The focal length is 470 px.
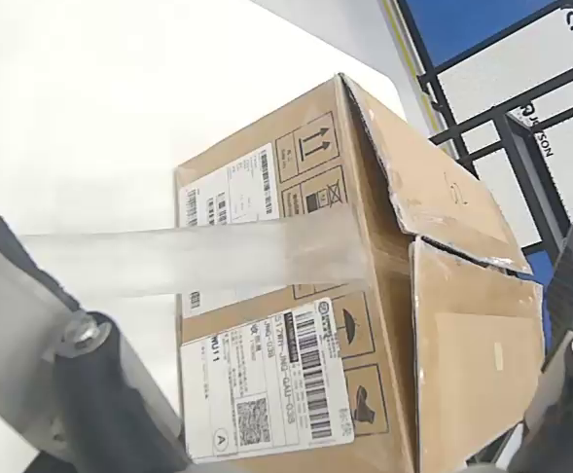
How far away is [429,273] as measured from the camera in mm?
249

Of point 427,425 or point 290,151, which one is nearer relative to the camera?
point 427,425

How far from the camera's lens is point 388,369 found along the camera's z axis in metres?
0.224

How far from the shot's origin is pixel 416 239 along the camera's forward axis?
24.3cm

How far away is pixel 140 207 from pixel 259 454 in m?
0.180

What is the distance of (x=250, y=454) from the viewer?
0.894ft

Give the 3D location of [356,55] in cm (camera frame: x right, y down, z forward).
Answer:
(38.8, -101.5, 252.8)

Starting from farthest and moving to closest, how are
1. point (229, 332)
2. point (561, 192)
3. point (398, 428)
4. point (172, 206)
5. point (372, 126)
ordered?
point (561, 192) → point (172, 206) → point (229, 332) → point (372, 126) → point (398, 428)

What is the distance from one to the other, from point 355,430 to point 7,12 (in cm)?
33.6

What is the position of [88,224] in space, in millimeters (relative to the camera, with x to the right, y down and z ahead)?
(-124, -8, 310)

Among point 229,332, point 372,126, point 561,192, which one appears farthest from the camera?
point 561,192

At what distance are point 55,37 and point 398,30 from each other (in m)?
3.433

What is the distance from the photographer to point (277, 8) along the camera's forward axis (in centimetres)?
198.3

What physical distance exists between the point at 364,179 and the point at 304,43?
45.9cm

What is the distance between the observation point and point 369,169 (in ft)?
0.859

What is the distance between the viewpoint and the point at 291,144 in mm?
288

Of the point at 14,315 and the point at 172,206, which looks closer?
the point at 14,315

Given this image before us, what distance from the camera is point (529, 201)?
0.938m

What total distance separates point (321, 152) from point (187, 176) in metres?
0.126

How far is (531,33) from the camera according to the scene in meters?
2.789

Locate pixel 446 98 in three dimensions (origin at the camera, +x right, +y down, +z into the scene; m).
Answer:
(1.148, -0.994, 3.197)

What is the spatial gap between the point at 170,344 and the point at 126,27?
0.845 feet

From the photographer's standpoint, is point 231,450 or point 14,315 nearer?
point 14,315
